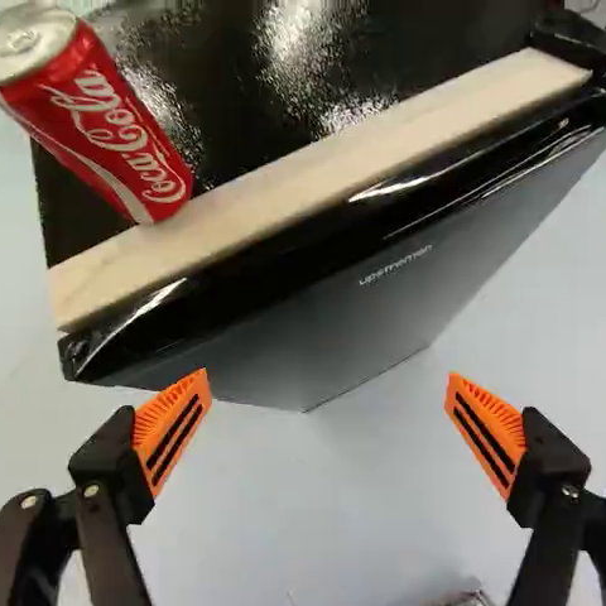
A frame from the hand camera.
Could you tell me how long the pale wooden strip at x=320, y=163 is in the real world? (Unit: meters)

Roughly 0.439 meters at its longest.

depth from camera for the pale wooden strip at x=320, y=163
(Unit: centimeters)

Roughly 22.5 centimeters.

